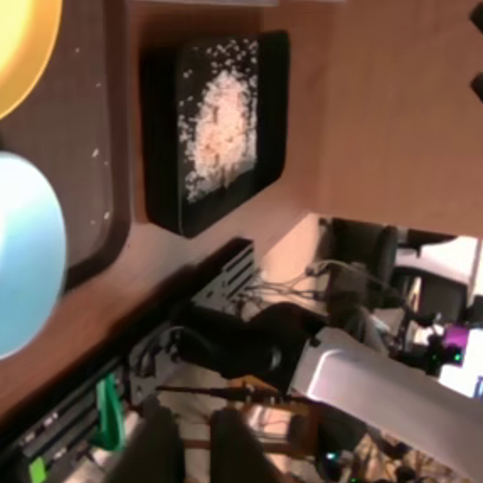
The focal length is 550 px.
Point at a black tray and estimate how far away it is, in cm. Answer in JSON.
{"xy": [170, 90], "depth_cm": 47.2}
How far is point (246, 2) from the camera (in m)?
0.631
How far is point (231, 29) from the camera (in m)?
0.618
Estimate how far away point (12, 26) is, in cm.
35.2
